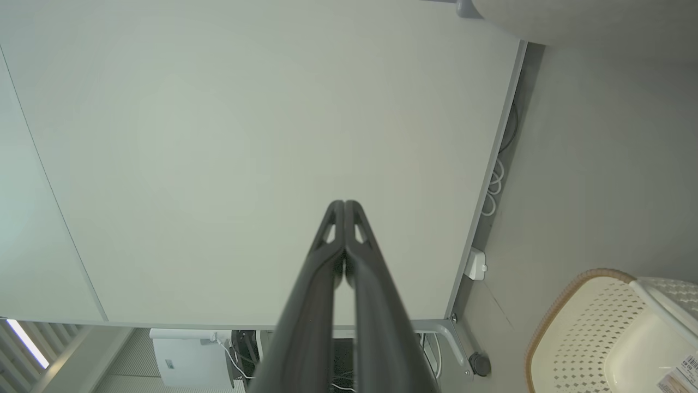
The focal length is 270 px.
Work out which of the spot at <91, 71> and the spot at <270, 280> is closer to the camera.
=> The spot at <91, 71> sits closer.
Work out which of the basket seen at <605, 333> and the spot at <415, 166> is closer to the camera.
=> The basket seen at <605, 333> sits closer.
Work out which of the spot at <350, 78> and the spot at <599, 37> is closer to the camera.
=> The spot at <599, 37> sits closer.
